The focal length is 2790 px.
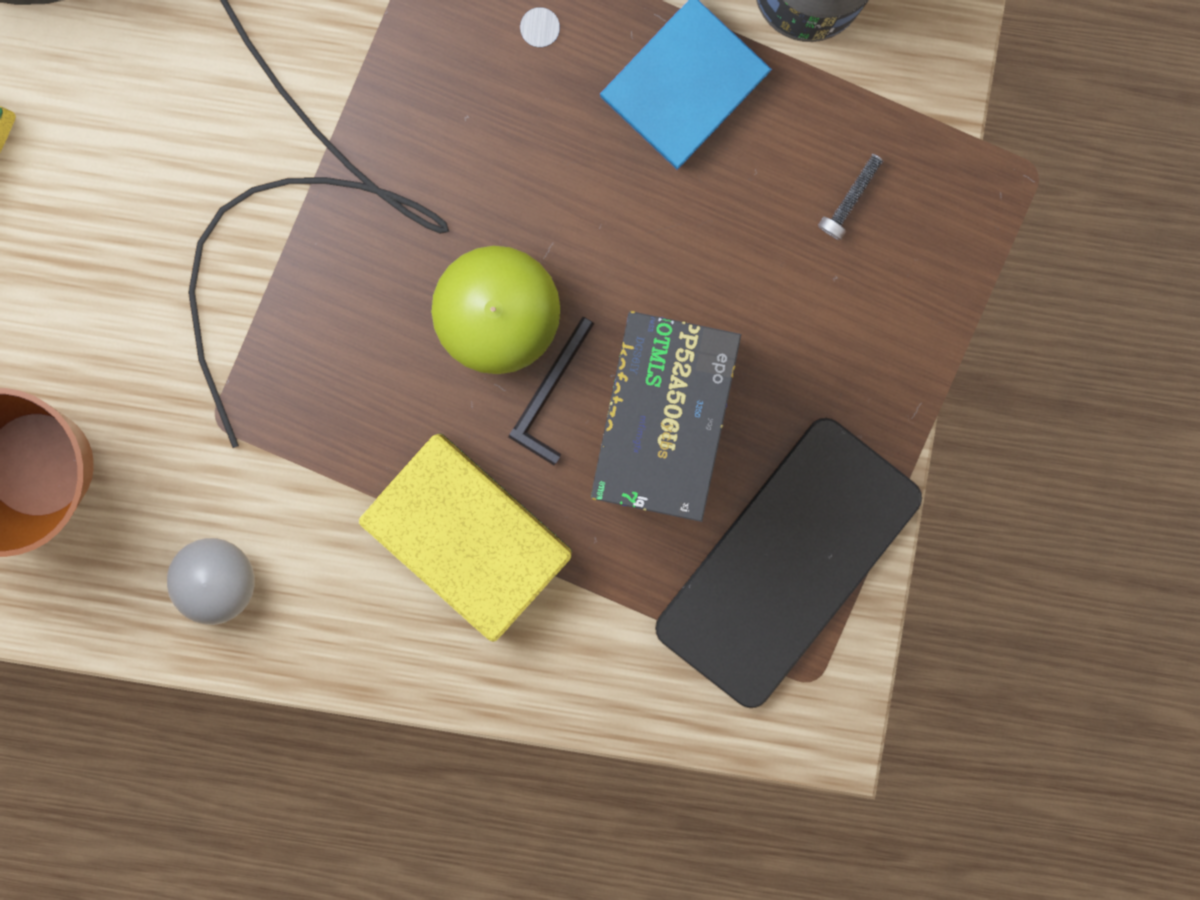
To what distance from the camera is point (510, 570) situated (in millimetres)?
1537

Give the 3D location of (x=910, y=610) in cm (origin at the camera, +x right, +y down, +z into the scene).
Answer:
(25.4, 13.1, 227.9)

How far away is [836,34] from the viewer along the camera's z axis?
1.556m

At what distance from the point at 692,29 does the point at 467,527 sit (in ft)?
0.991

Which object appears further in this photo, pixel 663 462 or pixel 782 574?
pixel 782 574

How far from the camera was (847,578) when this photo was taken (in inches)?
61.61

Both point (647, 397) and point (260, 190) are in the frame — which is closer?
point (647, 397)

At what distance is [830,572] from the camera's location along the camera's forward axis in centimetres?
156.5

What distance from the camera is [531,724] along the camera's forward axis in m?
1.578

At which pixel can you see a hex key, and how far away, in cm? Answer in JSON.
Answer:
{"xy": [545, 393], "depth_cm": 156.3}

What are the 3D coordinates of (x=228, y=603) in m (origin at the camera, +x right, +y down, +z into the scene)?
(-0.204, 0.084, 1.534)

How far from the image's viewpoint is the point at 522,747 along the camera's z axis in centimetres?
228.4

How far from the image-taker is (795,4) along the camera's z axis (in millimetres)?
1431

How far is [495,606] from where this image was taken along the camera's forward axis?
153.8cm

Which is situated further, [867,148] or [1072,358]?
[1072,358]

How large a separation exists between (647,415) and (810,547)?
7.08 inches

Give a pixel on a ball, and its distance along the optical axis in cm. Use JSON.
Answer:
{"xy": [210, 581], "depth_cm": 152.7}

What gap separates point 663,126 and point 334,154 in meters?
0.185

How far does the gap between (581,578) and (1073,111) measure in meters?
0.867
